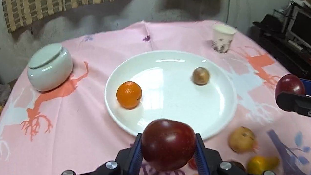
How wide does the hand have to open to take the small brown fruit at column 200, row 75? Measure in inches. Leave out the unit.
1.6
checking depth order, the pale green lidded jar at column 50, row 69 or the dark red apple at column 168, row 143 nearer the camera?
dark red apple
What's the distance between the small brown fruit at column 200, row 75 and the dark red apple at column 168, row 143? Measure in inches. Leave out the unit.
9.5
